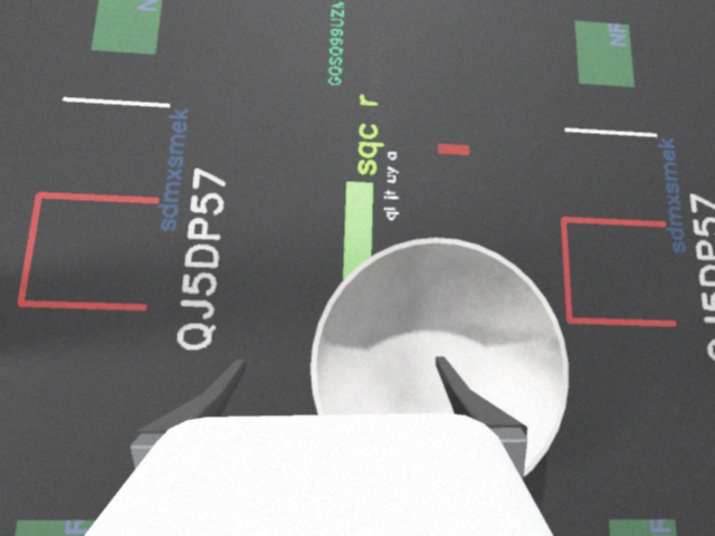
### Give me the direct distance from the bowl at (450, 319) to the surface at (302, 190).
14.1 centimetres

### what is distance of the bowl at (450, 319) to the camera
23.9 centimetres

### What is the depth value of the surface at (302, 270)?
24.2 centimetres

